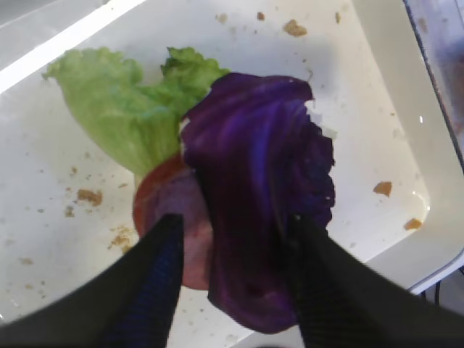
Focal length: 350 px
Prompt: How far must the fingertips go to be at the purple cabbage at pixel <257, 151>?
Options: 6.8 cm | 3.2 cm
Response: 3.2 cm

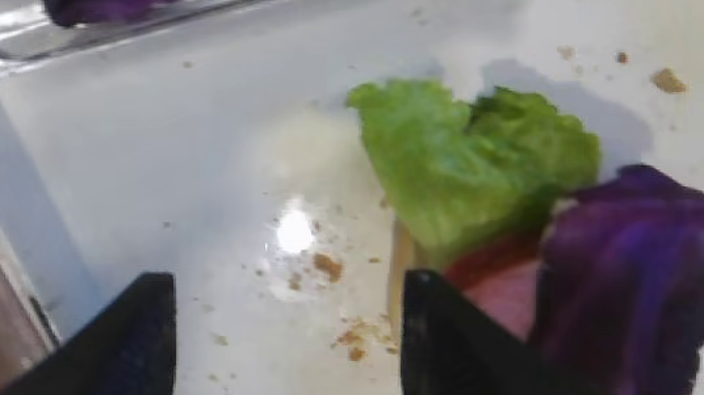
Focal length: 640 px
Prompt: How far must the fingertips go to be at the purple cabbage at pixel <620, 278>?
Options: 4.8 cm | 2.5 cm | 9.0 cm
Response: 9.0 cm

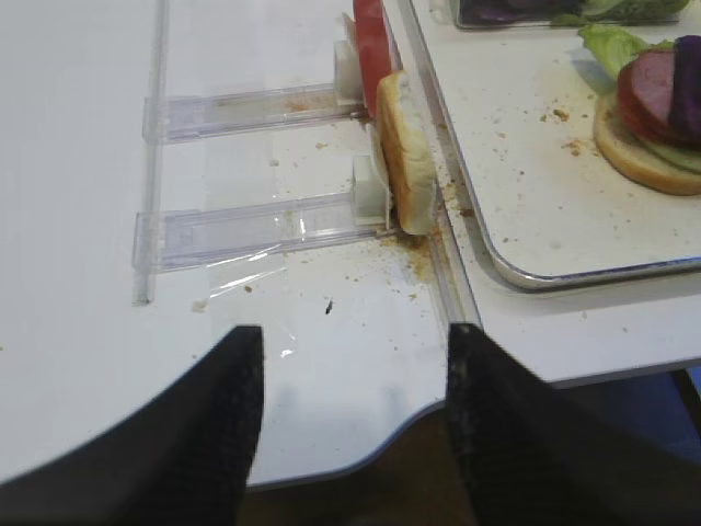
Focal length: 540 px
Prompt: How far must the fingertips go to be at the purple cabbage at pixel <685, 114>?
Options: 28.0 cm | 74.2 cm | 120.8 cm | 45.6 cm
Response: 28.0 cm

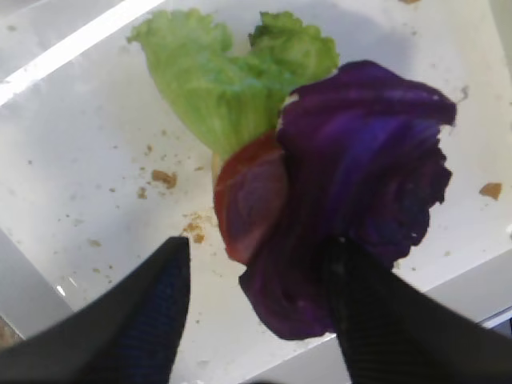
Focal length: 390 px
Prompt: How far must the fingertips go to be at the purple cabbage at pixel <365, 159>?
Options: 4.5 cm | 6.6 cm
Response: 4.5 cm

